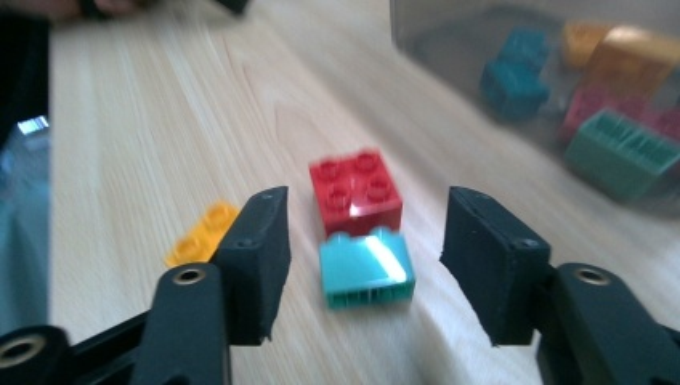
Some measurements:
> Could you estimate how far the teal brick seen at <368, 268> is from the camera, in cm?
12.1
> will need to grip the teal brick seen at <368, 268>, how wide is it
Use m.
0.031
